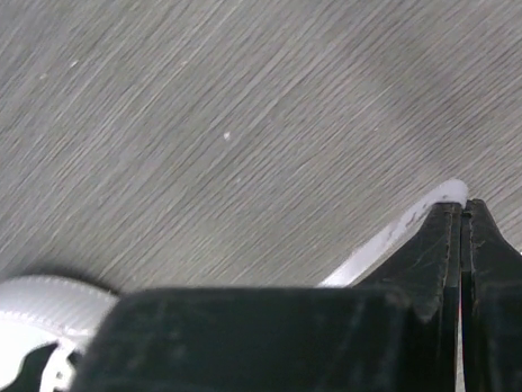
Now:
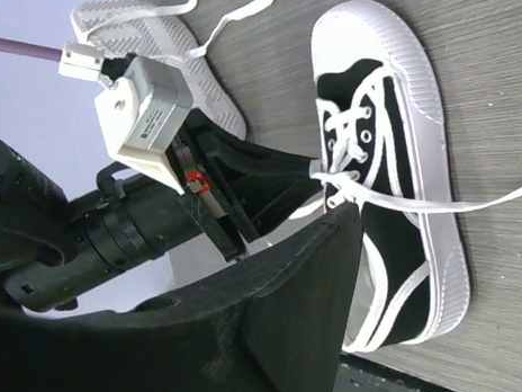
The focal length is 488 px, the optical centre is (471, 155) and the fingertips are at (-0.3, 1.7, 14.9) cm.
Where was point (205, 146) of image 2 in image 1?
out of view
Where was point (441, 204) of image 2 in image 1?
out of view
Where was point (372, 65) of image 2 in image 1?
[46, 356]
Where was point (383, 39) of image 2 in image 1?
[34, 317]
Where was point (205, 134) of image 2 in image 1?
out of view
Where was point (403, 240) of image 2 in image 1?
out of view
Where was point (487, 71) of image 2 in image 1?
[190, 275]
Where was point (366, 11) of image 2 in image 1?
[4, 299]
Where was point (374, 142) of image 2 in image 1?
out of view
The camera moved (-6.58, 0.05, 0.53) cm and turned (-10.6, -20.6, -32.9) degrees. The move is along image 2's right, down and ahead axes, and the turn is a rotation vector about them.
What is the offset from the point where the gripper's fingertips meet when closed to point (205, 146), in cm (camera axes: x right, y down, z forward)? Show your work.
In image 1: out of view, so can't triangulate
Depth: about 30.9 cm
Right of the camera: about -17.0 cm
Down from the camera: about -0.5 cm
Offset = (right, down, depth) - fingertips = (-17.0, -0.5, 30.9) - (-0.3, 1.7, 14.9) = (-16.7, -2.2, 16.0) cm
If I closed now, would that point be between the fingertips? no
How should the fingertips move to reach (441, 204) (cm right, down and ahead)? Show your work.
In image 1: out of view, so can't triangulate
Depth: about 32.6 cm
Right of the camera = (x - centre x) * depth / focal length = (441 - 471) * 32.6 / 488 = -2.0 cm
Down from the camera = (y - centre y) * depth / focal length = (204 - 155) * 32.6 / 488 = 3.3 cm
Offset = (right, down, depth) - fingertips = (-2.0, 3.3, 32.6) - (-0.3, 1.7, 14.9) = (-1.7, 1.6, 17.7) cm
If I closed now, would that point be between the fingertips? no
